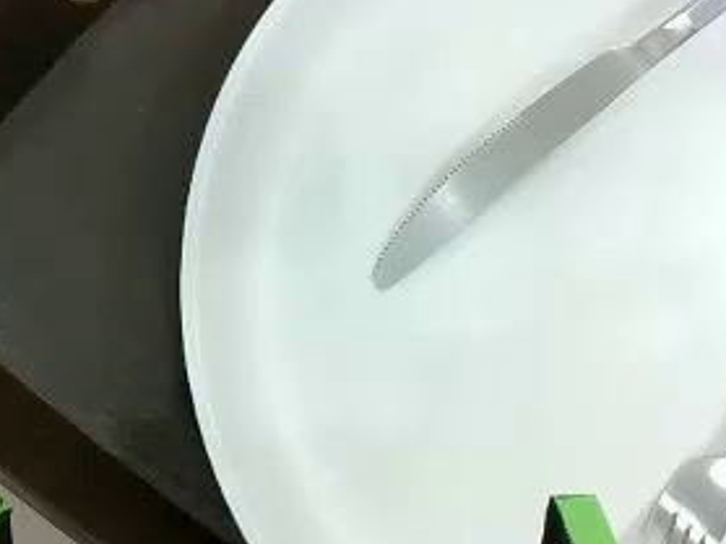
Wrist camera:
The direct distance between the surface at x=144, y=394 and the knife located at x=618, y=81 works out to 6 in.
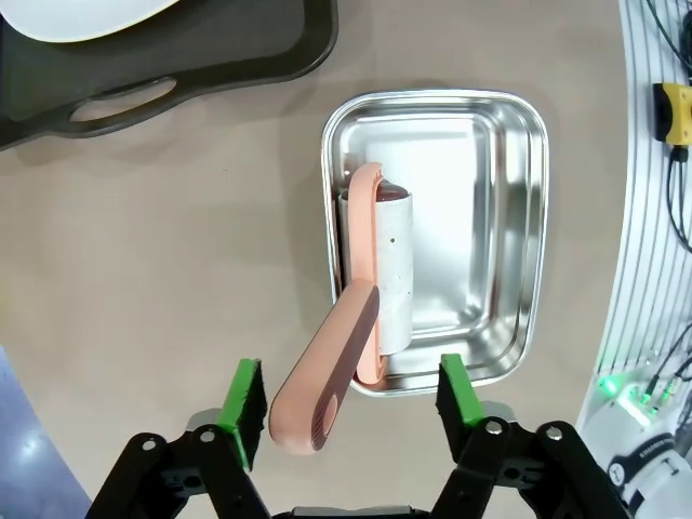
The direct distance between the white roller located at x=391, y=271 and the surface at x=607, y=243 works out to 8 in.
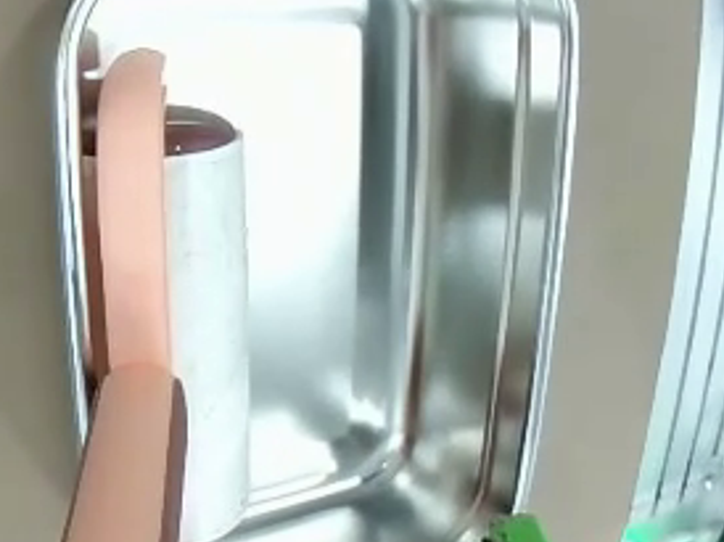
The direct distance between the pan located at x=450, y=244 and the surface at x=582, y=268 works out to 3 in.
